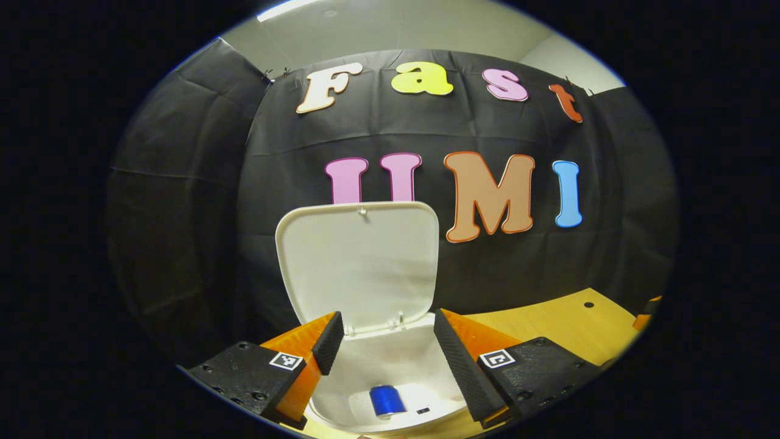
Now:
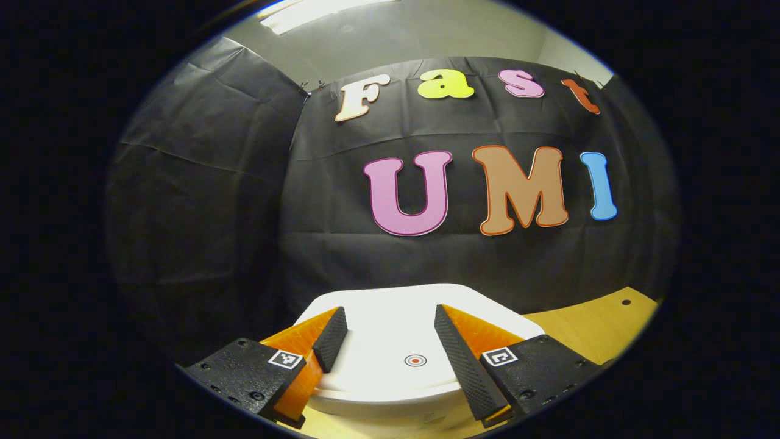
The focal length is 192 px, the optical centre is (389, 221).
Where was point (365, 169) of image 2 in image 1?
[327, 169]
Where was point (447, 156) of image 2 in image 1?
[416, 159]
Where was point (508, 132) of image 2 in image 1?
[483, 135]
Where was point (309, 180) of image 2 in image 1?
[267, 179]
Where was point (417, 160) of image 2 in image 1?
[383, 161]
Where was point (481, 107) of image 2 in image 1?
[458, 106]
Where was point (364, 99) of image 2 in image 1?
[331, 89]
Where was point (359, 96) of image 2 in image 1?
[325, 86]
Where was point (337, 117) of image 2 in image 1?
[299, 108]
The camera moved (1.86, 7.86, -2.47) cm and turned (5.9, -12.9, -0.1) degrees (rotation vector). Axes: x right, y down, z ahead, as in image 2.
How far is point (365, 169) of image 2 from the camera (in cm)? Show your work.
Same point in image 1: (327, 169)
Lens distortion: too large to triangulate
Estimated depth: about 65.7 cm
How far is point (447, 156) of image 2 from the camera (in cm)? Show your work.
Same point in image 1: (416, 159)
Lens distortion: too large to triangulate
Estimated depth: about 55.6 cm
